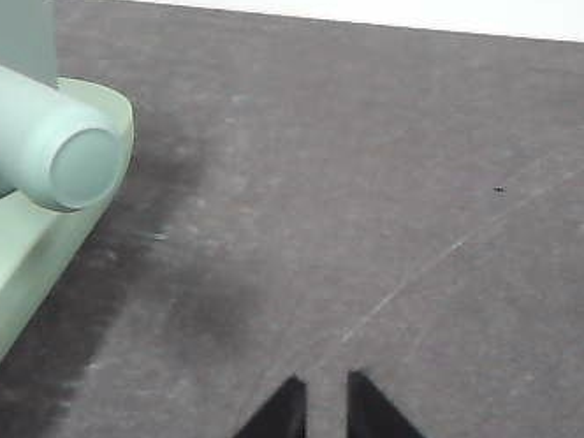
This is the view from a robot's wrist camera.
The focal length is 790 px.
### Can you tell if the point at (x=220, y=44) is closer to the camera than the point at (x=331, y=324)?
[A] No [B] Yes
A

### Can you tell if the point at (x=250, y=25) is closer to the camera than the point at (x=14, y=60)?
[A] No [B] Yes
A

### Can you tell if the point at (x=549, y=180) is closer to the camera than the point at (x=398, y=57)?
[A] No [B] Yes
B

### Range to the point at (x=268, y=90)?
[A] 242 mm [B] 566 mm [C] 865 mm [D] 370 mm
B

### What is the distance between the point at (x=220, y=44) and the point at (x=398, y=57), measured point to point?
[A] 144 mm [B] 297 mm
A

